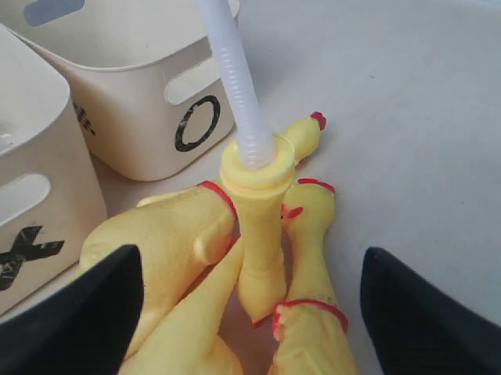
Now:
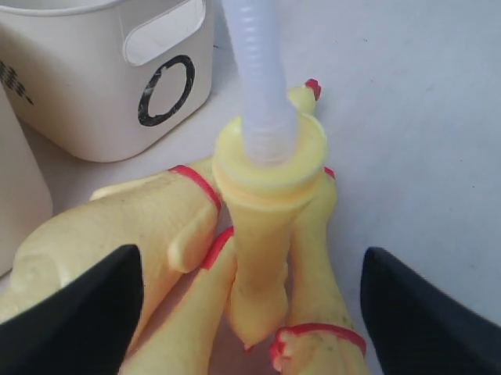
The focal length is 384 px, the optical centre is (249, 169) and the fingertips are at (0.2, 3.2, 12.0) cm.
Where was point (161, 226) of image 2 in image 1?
[189, 226]
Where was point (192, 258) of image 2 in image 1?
[213, 253]
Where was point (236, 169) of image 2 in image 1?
[233, 171]
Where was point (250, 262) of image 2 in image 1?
[250, 244]
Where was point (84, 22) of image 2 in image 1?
[137, 75]
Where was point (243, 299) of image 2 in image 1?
[248, 277]
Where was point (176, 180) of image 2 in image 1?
[202, 192]
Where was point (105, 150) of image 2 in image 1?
[148, 171]
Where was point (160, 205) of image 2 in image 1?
[189, 209]
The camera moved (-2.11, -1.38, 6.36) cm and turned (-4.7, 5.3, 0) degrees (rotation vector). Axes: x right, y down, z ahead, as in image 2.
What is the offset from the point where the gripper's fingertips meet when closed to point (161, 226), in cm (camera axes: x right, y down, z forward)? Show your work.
Match in image 1: (189, 226)
Lens distortion: small
Corrected for the turn = (189, 226) rotated by (4.7, -5.3, 0) degrees = (153, 195)
Disparity in y = 195 - 226 = -31 px
Pixels from centre = 195 - 169 = 26 px
Depth = (focal length * move down - pixels from centre * move ahead) / disparity = (384 * (-1.38) - 26 * 6.36) / (-31) = (-529.92 - 165.36) / (-31) = -695.28 / (-31) = 22.4 cm
Right of the camera = (x - centre x) * depth / focal length = (161 - 249) * 22.4 / 384 = -5.1 cm
Down from the camera = (y - centre y) * depth / focal length = (226 - 169) * 22.4 / 384 = 3.3 cm
Offset = (right, down, depth) - fingertips = (-5.1, 3.3, 22.4) - (0.2, 3.2, 12.0) = (-5.3, 0.1, 10.4) cm
Between the fingers? no
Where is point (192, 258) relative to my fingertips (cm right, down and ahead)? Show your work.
Match in image 1: (213, 253)
Lens distortion: small
Corrected for the turn = (213, 253) rotated by (4.7, -5.3, 0) degrees = (178, 221)
Disparity in y = 221 - 258 = -37 px
Pixels from centre = 221 - 169 = 52 px
Depth = (focal length * move down - pixels from centre * move ahead) / disparity = (384 * (-1.38) - 52 * 6.36) / (-37) = (-529.92 - 330.72) / (-37) = -860.64 / (-37) = 23.3 cm
Right of the camera = (x - centre x) * depth / focal length = (192 - 249) * 23.3 / 384 = -3.5 cm
Down from the camera = (y - centre y) * depth / focal length = (258 - 169) * 23.3 / 384 = 5.4 cm
Offset = (right, down, depth) - fingertips = (-3.5, 5.4, 23.3) - (0.2, 3.2, 12.0) = (-3.7, 2.2, 11.3) cm
Between the fingers? no
